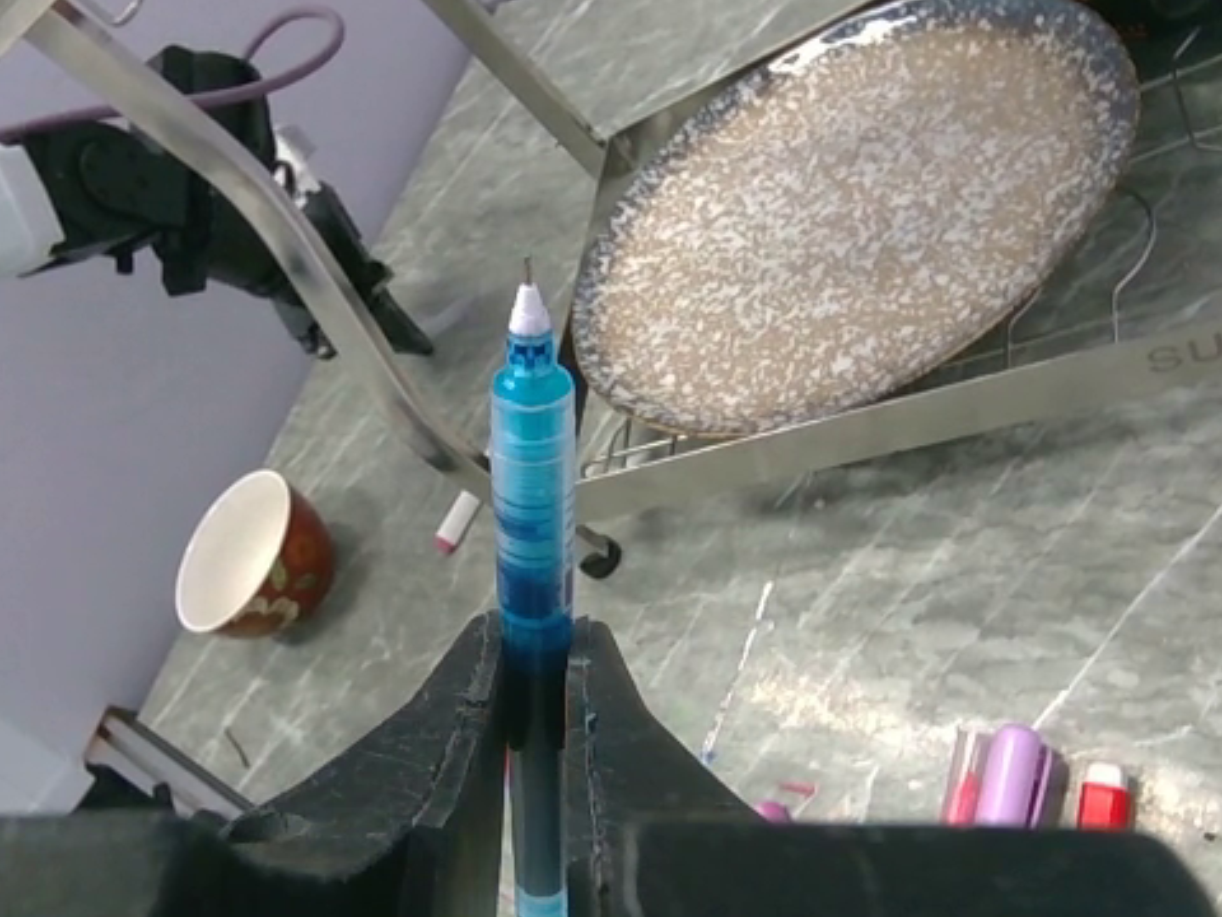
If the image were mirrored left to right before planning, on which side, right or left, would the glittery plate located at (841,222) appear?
left
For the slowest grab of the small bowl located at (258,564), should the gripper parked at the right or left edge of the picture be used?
right
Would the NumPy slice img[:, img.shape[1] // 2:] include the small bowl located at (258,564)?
no
